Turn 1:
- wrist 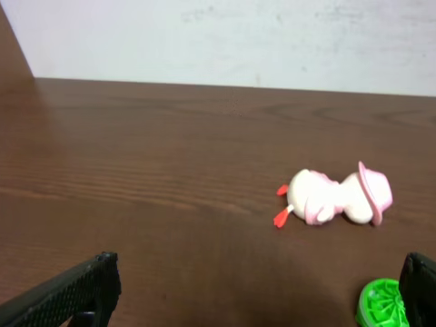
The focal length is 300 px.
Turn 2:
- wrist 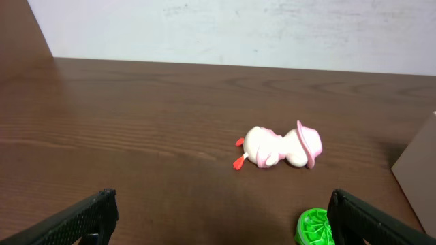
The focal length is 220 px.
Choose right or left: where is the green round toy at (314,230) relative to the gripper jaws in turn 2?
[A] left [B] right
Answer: [B]
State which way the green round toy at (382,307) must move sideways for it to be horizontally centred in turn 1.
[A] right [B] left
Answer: [B]
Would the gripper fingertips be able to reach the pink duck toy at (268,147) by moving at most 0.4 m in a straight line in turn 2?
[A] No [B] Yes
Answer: [B]
